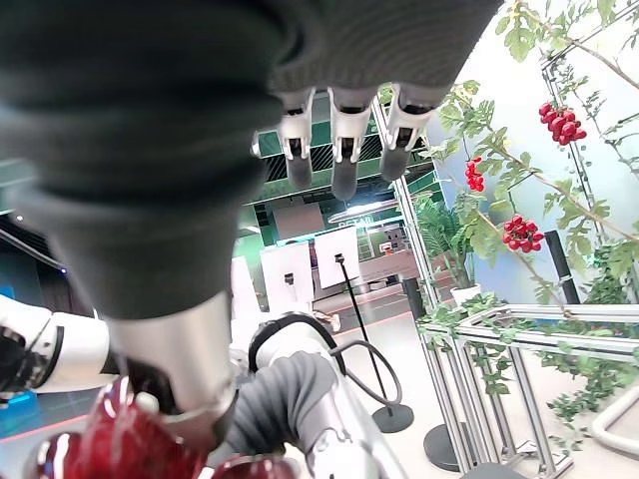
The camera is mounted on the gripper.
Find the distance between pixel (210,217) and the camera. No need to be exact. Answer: Approximately 7 cm.
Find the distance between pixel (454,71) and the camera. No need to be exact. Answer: Approximately 8 cm.
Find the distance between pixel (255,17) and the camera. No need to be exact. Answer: Approximately 5 cm.
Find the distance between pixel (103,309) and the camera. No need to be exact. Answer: Approximately 8 cm.
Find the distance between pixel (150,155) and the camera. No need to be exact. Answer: Approximately 6 cm.
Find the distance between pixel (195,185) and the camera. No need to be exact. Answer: Approximately 6 cm.
